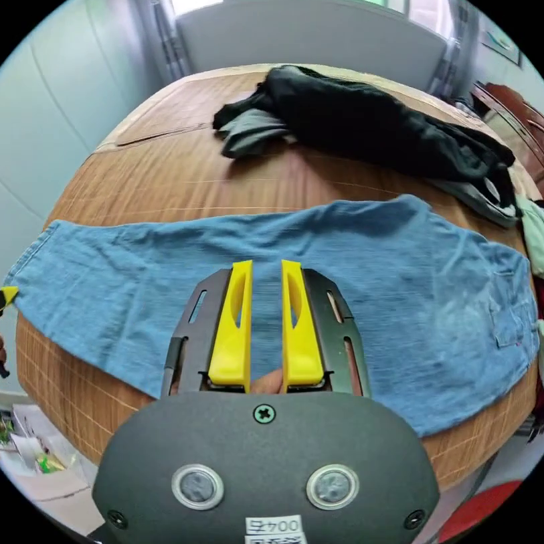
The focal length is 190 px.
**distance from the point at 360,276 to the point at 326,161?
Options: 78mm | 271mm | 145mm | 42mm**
271mm

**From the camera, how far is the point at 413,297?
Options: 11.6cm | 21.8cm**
21.8cm

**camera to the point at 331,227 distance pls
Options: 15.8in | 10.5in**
10.5in

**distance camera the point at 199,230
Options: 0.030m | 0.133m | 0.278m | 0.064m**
0.278m

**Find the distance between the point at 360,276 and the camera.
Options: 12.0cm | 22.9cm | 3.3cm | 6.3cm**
22.9cm

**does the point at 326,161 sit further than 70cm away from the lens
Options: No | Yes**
No

